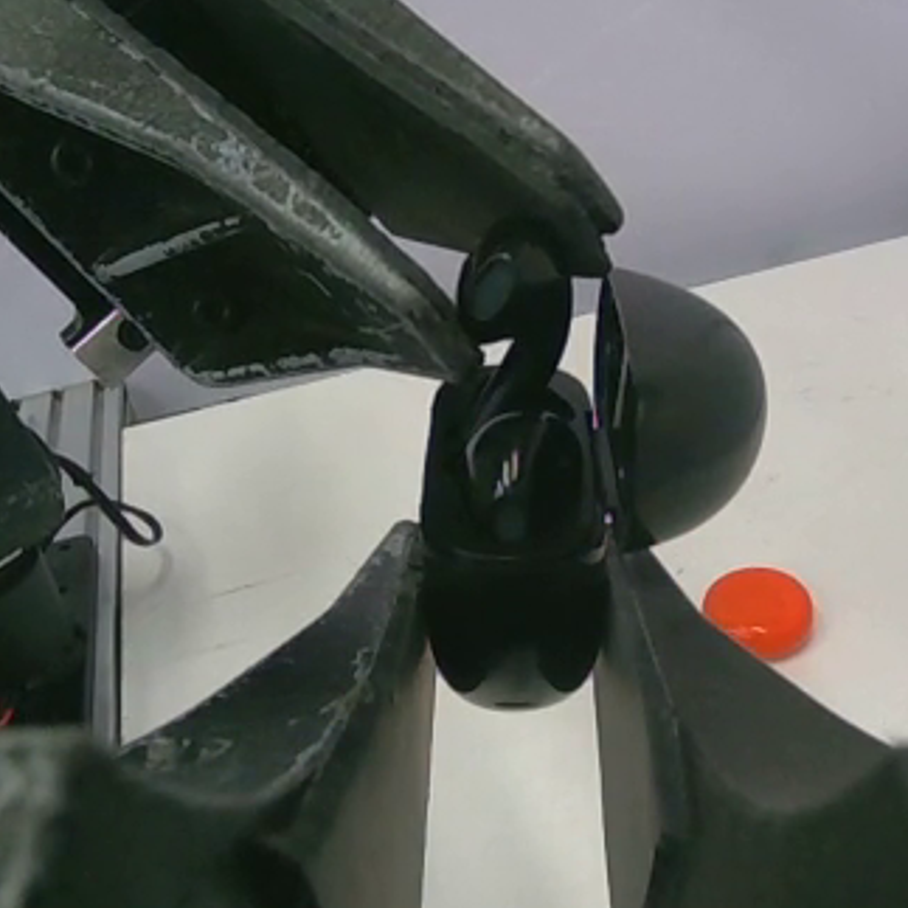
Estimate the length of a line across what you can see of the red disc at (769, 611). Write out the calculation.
Physical span ≈ 4.8 cm
Edges: (723, 577), (811, 642)
Span in pixels = √((811 - 723)² + (642 - 577)²) = 109 px
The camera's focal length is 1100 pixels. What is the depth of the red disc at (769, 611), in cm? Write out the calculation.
Distance = focal length · physical span / span in pixels = 1100 · 4.8 / 109 = 48.4 cm
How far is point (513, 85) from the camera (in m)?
0.783
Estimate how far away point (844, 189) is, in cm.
91.1
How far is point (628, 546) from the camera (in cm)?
12.1
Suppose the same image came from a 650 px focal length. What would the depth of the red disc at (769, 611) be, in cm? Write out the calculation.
Distance = focal length · physical span / span in pixels = 650 · 4.8 / 109 = 28.6 cm
